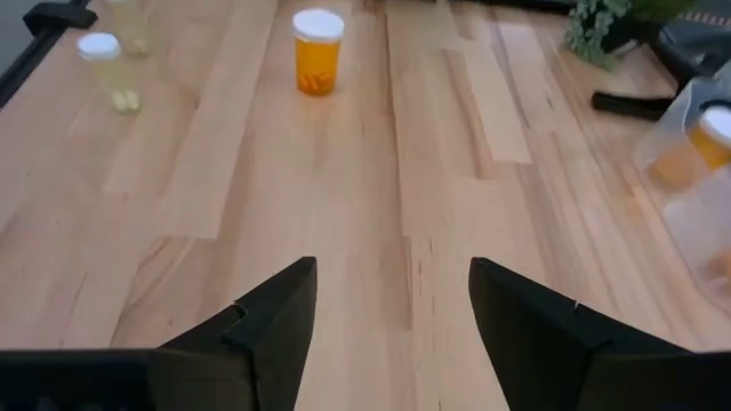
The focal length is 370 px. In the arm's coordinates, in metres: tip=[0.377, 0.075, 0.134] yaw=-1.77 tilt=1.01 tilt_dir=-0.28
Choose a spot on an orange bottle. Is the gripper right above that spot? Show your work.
Orange bottle: pixel (318, 51)
Going straight down, the gripper lands at: (352, 381)
Error right in the picture ≈ -0.044 m
Error up in the picture ≈ 0.256 m
Picture right, in the arm's axes = (cos(yaw), sin(yaw)) = (cos(-1.77), sin(-1.77)) = (-0.198, -0.980)
Picture up, in the arm's axes = (-sin(yaw), cos(yaw)) = (0.980, -0.198)
Move = error right * picture right + error up * picture up = -0.044 * (-0.198, -0.980) + 0.256 * (0.980, -0.198) = (0.260, -0.008) m
Goal = tip + move = (0.377, 0.075) + (0.260, -0.008) = (0.637, 0.067) m
Length of the move = sqrt(0.260^2 + (-0.008)^2) = 0.260 m
Lined up (within 0.02 m)? 0.260 >= 0.02, so no
